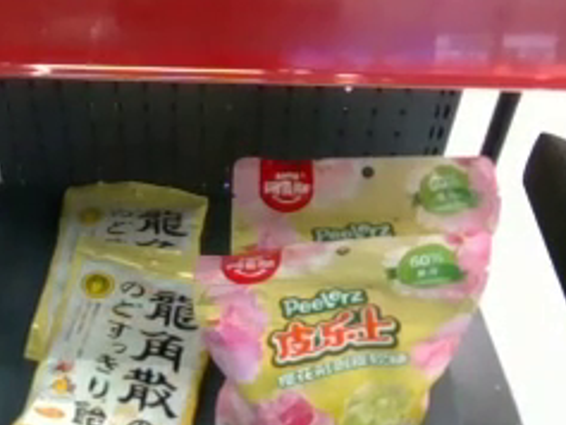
How far from the camera would you say the surface at <562, 249> is, in metres?

About 0.123 metres

How far into the scene is the pink-green sweet bag located at <340, 345>, counting from the camera, in metres?

About 0.522 metres

So how far away from us is the surface at <318, 313> in this picture, in metres?

About 0.501 metres

Please compare the surface at <509, 304> and the surface at <325, 185> and say which is nearer to the camera.

The surface at <325, 185>

Who's closer to the camera, the surface at <476, 201> or the surface at <27, 366>?

The surface at <476, 201>

What's the depth of the surface at <273, 220> in this frame, in metres?

About 0.511 metres

If I drew a straight line from the pink-green sweet bag located at <340, 345> to the surface at <476, 201>, how long would it be, in metres?

About 0.127 metres

